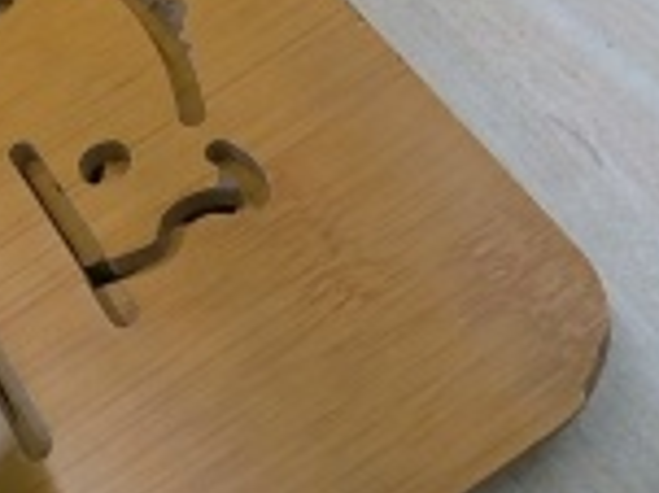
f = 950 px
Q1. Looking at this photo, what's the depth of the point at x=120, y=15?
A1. 121 millimetres.

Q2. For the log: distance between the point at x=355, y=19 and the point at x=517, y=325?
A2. 44 millimetres.

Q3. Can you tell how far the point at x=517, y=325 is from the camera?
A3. 100 millimetres.

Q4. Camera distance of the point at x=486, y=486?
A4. 103 millimetres.

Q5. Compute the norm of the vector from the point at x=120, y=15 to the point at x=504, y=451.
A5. 72 millimetres.

